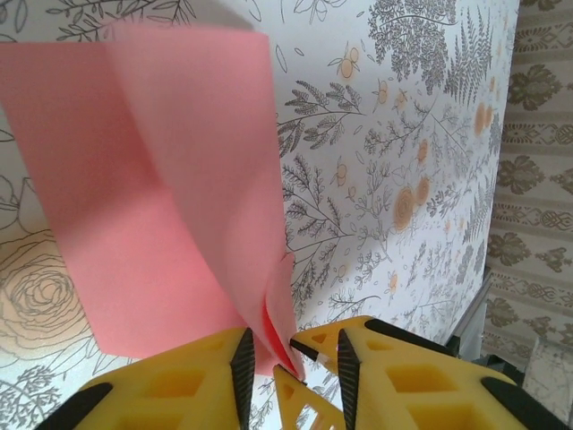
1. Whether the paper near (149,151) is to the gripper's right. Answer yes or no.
No.
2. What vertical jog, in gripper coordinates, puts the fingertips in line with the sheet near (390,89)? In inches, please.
It's 2 inches up in the gripper's frame.
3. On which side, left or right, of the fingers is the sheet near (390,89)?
That's right.
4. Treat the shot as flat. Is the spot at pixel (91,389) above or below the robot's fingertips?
In the shot, the spot at pixel (91,389) is below the robot's fingertips.
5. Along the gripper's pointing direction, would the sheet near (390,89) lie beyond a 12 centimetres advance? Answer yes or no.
Yes.
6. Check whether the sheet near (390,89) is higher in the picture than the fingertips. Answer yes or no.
Yes.
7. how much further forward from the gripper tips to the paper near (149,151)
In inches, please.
Around 2 inches forward.
